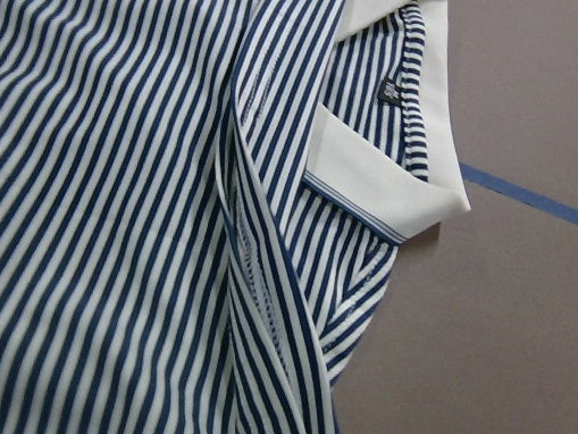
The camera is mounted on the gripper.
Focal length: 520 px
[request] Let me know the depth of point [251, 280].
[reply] 19.6 centimeters
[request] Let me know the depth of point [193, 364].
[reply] 19.6 centimeters
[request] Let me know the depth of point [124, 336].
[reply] 19.1 centimeters
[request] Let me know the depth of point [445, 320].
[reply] 24.3 centimeters
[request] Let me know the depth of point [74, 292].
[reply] 19.3 centimeters
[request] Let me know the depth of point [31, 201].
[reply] 20.4 centimeters
